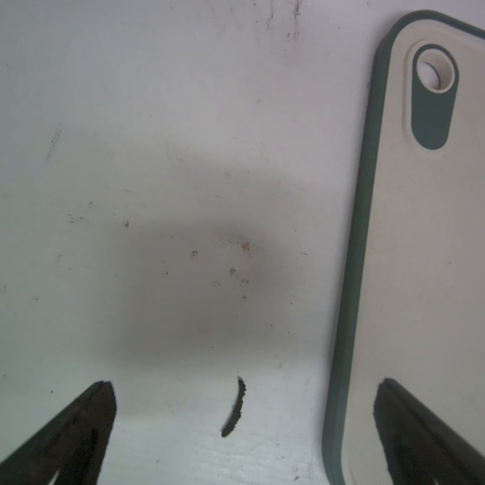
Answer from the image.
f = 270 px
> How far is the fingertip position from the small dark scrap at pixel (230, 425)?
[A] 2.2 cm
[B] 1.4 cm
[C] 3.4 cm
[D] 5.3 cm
D
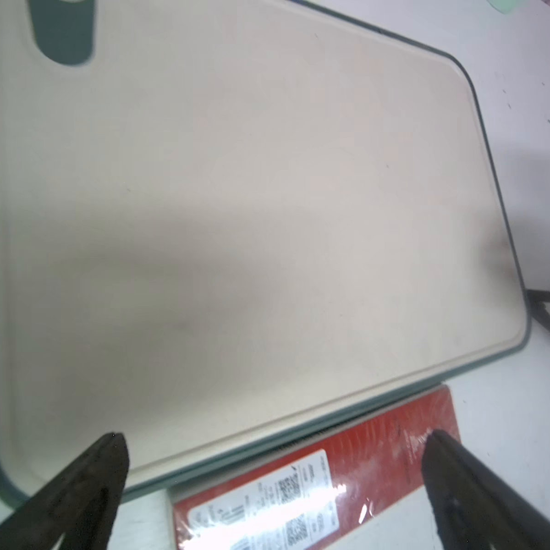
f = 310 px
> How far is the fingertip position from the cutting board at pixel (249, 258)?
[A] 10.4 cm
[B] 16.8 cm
A
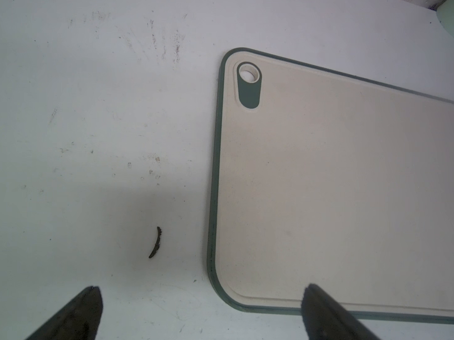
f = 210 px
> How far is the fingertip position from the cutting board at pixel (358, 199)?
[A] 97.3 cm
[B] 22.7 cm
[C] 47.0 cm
B
